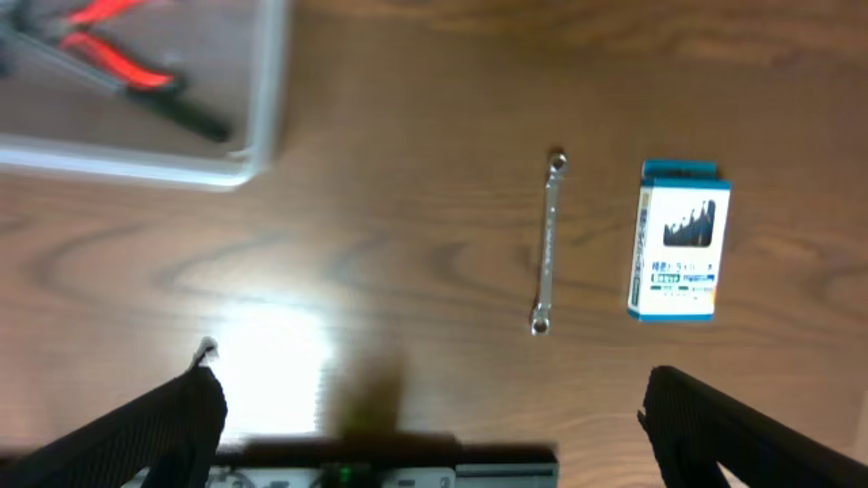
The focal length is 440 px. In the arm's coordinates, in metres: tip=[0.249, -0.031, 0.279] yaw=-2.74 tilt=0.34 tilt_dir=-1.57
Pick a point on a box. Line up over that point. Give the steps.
Box: at (682, 194)
Where the gripper would land: (385, 244)
Offset right in the image ≈ 0.263 m
Offset up in the image ≈ 0.045 m
Image right, in the arm's axes = (cos(yaw), sin(yaw)) = (cos(-2.74), sin(-2.74)) = (-0.920, -0.391)
Image up, in the arm's axes = (-sin(yaw), cos(yaw)) = (0.391, -0.920)
Move = offset right * image right + offset up * image up = 0.263 * (-0.920, -0.391) + 0.045 * (0.391, -0.920) = (-0.224, -0.144) m
Target = tip + move = (0.249, -0.031) + (-0.224, -0.144) = (0.025, -0.175) m
Length of the move = sqrt((-0.224)^2 + (-0.144)^2) = 0.266 m
Lined up before the move (within 0.02 m)? 0.266 >= 0.02, so no
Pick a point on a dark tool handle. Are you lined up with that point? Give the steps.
Dark tool handle: at (182, 113)
Where the gripper would land: (385, 244)
Offset right in the image ≈ -0.161 m
Offset up in the image ≈ 0.107 m
Image right, in the arm's axes = (cos(yaw), sin(yaw)) = (cos(-2.74), sin(-2.74)) = (-0.920, -0.391)
Image up, in the arm's axes = (-sin(yaw), cos(yaw)) = (0.391, -0.920)
Move = offset right * image right + offset up * image up = -0.161 * (-0.920, -0.391) + 0.107 * (0.391, -0.920) = (0.190, -0.035) m
Target = tip + move = (0.249, -0.031) + (0.190, -0.035) = (0.439, -0.066) m
Length of the move = sqrt(0.190^2 + (-0.035)^2) = 0.193 m
Lined up (within 0.02 m)? 0.193 >= 0.02, so no
